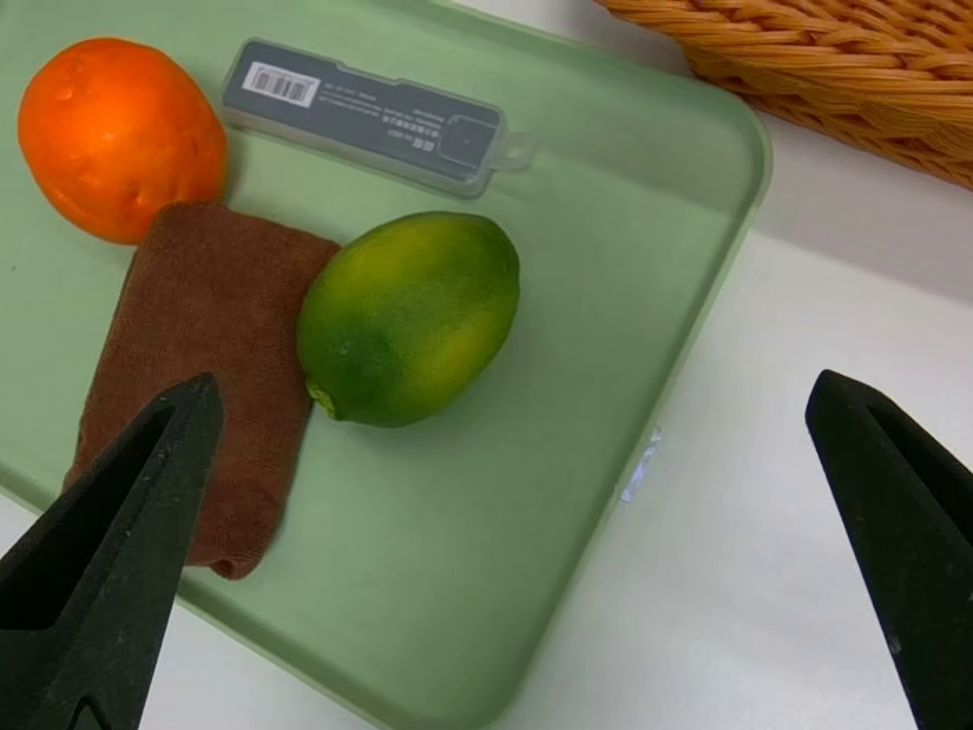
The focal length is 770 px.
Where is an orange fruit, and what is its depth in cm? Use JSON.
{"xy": [123, 133], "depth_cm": 27.6}
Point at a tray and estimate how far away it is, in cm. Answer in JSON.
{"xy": [395, 603], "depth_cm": 28.8}
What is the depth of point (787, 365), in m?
0.280
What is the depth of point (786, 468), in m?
0.273
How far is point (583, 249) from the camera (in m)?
0.302
